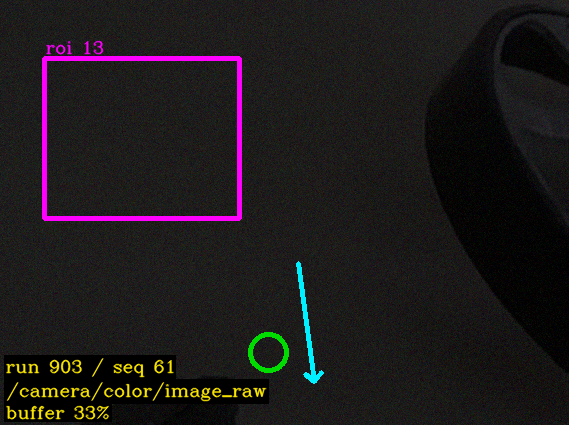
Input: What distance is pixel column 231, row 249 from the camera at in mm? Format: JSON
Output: {"value_mm": 151}
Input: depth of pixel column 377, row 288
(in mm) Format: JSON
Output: {"value_mm": 148}
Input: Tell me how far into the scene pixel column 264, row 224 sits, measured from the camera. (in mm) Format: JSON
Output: {"value_mm": 155}
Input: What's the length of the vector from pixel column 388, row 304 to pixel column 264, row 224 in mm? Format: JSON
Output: {"value_mm": 26}
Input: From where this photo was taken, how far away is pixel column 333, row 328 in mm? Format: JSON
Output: {"value_mm": 142}
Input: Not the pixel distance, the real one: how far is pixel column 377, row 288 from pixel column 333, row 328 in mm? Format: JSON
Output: {"value_mm": 11}
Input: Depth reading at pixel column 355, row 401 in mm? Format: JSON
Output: {"value_mm": 134}
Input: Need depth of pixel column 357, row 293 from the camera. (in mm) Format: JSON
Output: {"value_mm": 147}
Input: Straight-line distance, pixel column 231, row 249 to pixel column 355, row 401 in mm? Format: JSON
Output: {"value_mm": 35}
